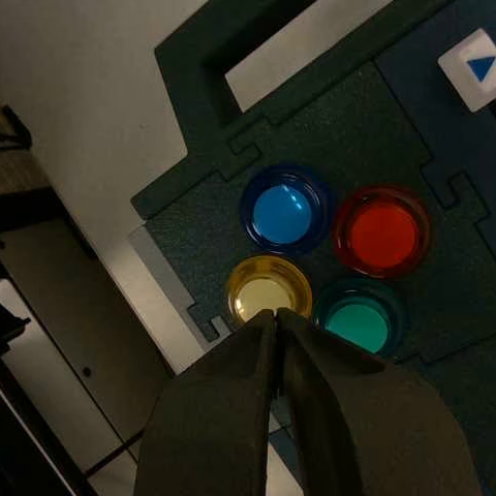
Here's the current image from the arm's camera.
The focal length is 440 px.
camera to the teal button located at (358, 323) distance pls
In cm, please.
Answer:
15.0 cm
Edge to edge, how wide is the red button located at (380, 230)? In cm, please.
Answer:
3.0 cm
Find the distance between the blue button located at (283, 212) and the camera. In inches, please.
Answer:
5.8 in
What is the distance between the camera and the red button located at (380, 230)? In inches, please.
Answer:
5.6 in
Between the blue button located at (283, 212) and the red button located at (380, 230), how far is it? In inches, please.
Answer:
1.3 in
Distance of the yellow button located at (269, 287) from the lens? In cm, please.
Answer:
15.7 cm
